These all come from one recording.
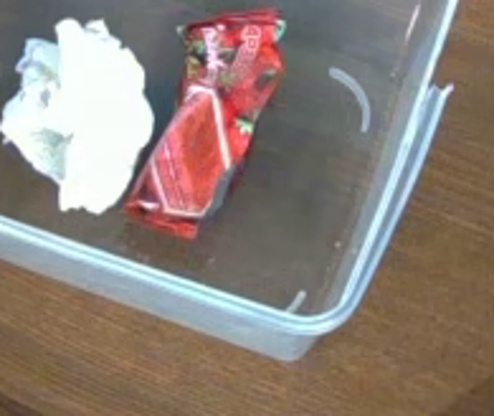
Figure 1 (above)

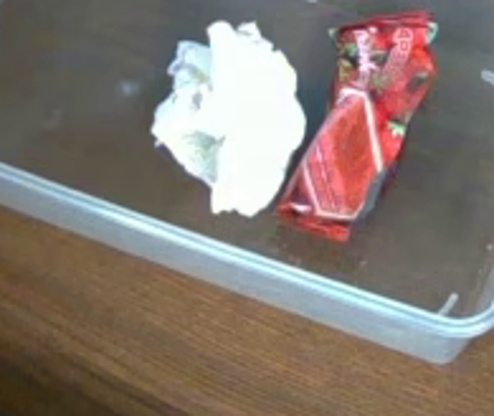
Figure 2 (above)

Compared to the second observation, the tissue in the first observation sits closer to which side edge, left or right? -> left
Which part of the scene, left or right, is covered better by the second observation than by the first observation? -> left
